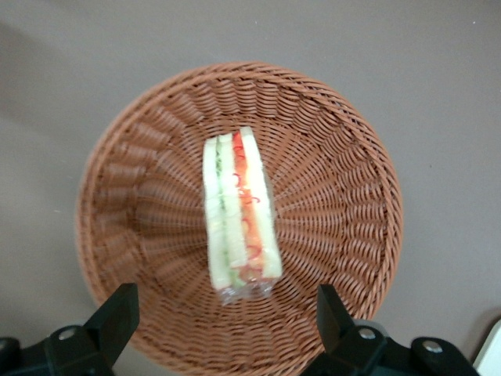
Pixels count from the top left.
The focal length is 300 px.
The sandwich wedge measures 5.0 centimeters across.
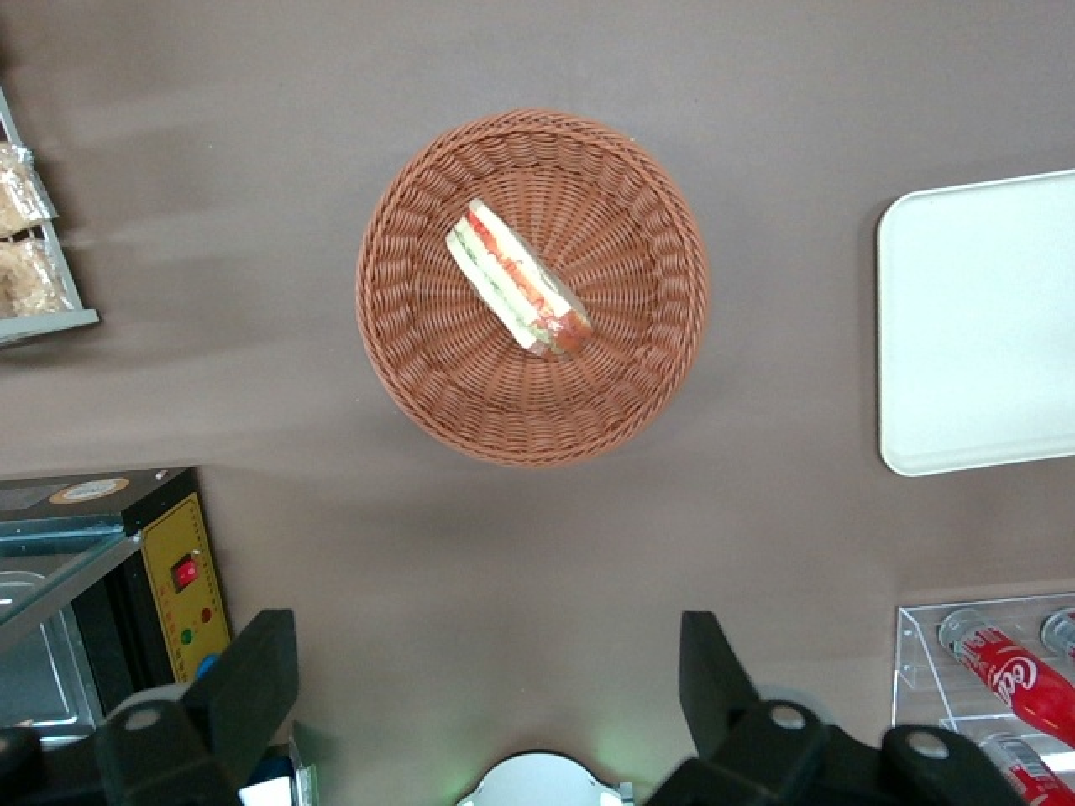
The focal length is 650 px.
The basket measures 29.0 centimeters across.
